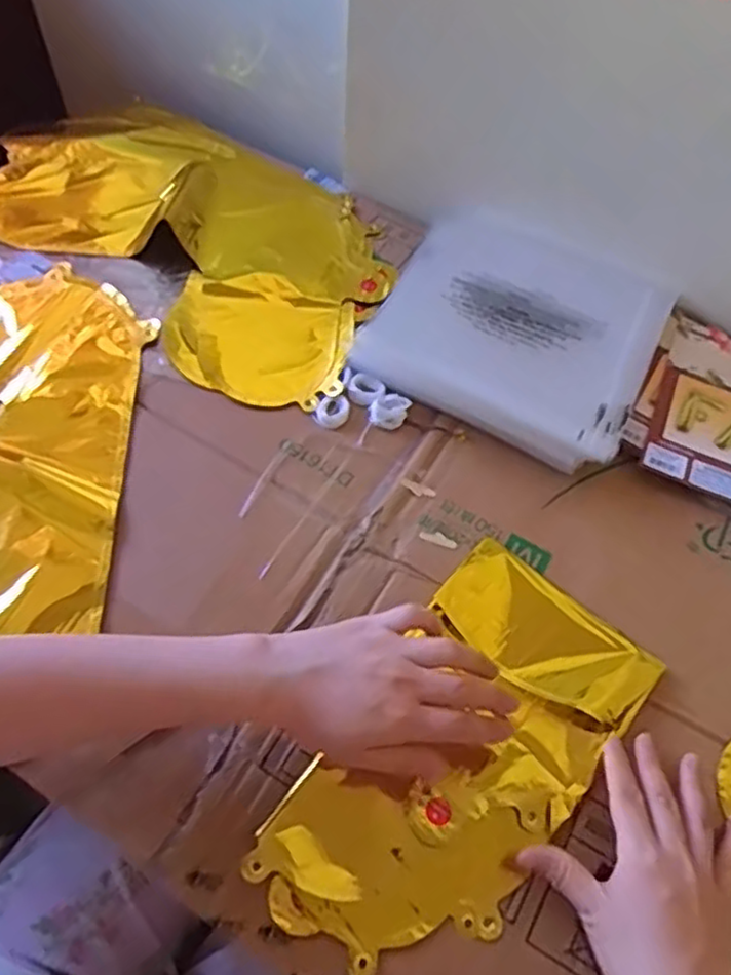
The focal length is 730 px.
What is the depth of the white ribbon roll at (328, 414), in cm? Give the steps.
Endpoints: (312, 413), (349, 413)
Real size ≈ 3.0 cm
Size in pixels = 349 - 312 = 37 px
Depth = focal length · real size / size in pixels = 730 · 3.0 / 37 = 59.2 cm
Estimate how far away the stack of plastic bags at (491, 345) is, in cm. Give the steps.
Endpoints: (400, 276), (638, 392)
Real size ≈ 22.0 cm
Size in pixels = √((638 - 400)² + (392 - 276)²) = 265 px
Depth = focal length · real size / size in pixels = 730 · 22.0 / 265 = 60.6 cm
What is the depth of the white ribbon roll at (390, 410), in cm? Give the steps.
Endpoints: (368, 408), (409, 408)
Real size ≈ 3.2 cm
Size in pixels = 409 - 368 = 41 px
Depth = focal length · real size / size in pixels = 730 · 3.2 / 41 = 57.0 cm
